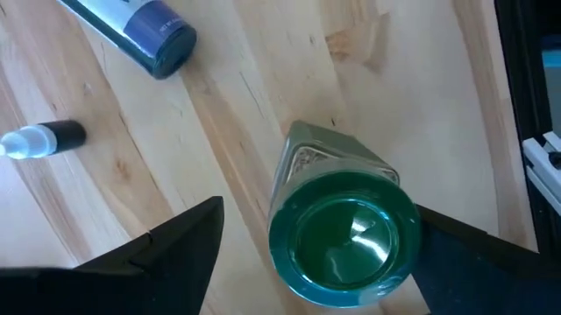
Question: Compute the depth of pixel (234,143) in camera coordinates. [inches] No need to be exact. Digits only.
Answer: 7

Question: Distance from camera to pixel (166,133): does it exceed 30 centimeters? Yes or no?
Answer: no

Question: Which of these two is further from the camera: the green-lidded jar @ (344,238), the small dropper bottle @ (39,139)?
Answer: small dropper bottle

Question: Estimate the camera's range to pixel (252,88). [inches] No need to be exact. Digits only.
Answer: 7

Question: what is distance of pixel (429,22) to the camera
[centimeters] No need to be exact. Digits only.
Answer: 17

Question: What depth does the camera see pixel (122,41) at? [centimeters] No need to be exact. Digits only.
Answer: 14

